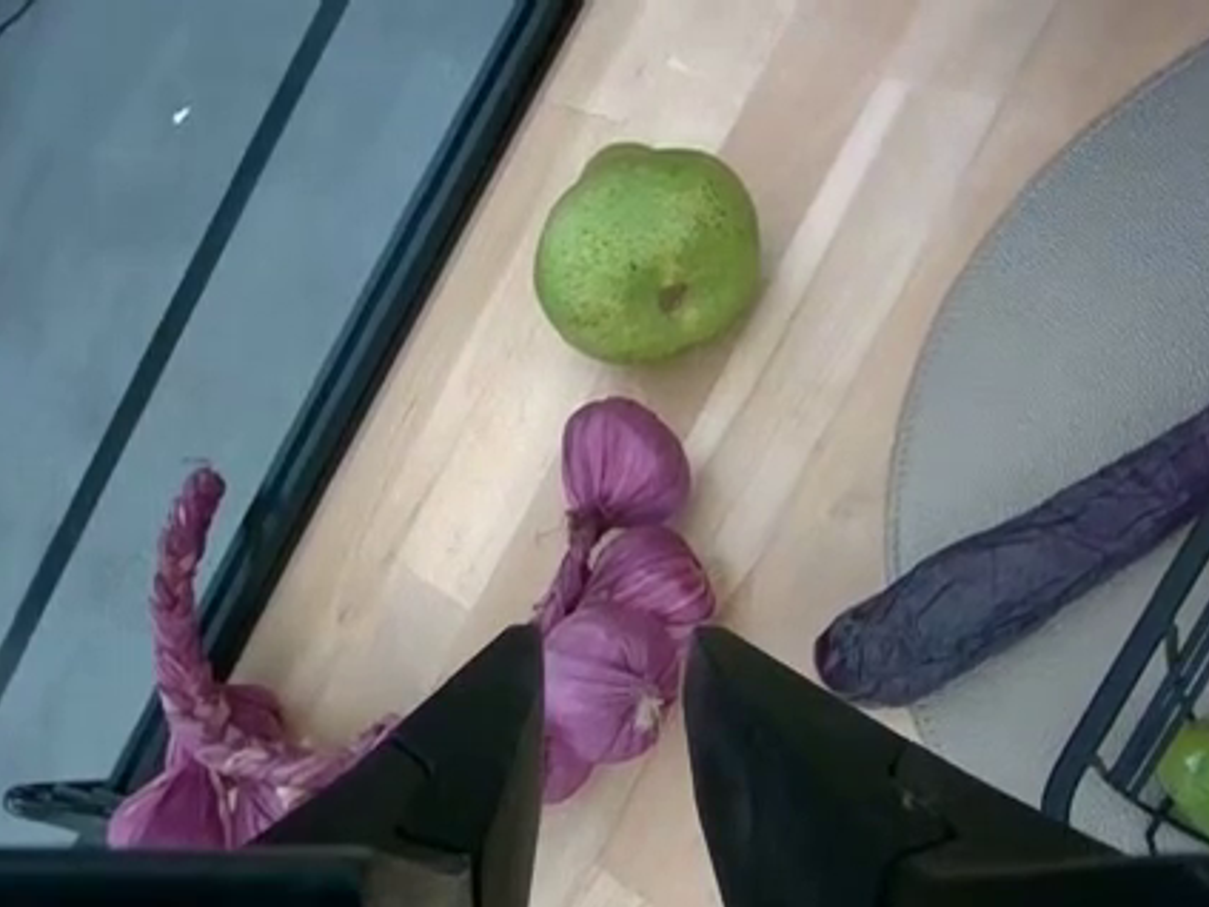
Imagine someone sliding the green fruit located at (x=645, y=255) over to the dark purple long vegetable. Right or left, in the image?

Right

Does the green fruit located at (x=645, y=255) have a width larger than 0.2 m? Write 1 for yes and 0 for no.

0

